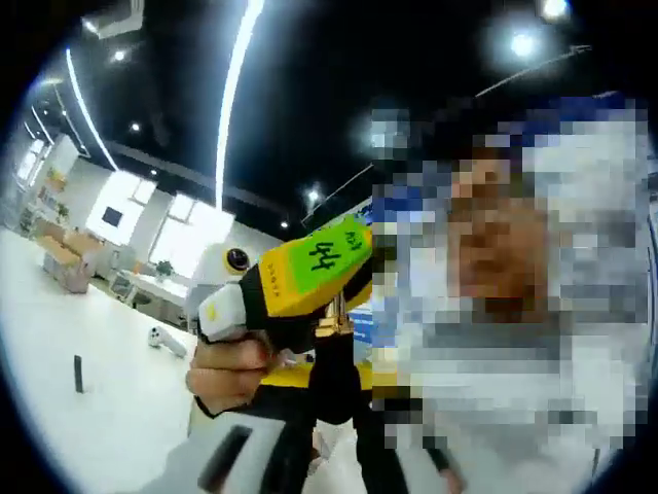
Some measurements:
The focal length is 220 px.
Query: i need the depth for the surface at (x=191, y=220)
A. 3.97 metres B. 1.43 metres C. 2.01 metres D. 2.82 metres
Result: A.
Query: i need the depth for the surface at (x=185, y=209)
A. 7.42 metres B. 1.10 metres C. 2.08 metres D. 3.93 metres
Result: D.
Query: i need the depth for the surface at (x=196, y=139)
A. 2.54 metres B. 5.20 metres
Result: A.
